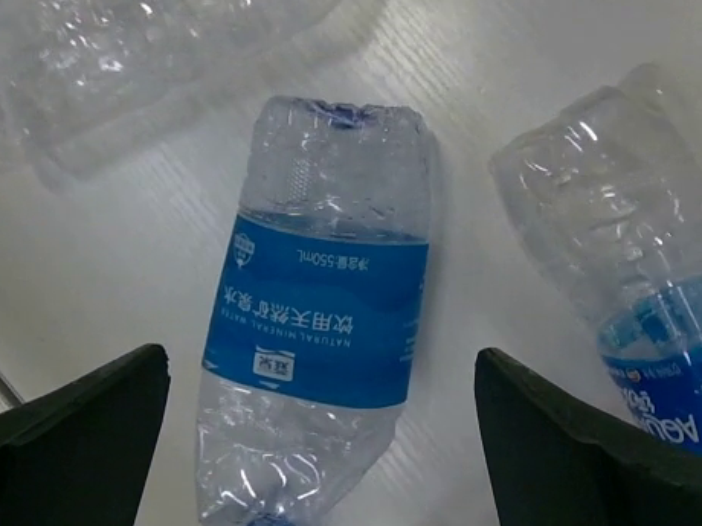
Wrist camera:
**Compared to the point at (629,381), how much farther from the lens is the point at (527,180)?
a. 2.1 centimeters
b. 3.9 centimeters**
b

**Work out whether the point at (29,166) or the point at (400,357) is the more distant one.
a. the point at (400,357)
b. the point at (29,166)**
b

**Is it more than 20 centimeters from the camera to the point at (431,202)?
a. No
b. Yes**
b

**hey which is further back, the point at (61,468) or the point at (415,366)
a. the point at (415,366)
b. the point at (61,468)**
a

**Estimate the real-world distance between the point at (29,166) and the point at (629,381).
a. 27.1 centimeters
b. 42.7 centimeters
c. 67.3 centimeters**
a

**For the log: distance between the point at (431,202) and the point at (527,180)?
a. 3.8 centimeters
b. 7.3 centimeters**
a

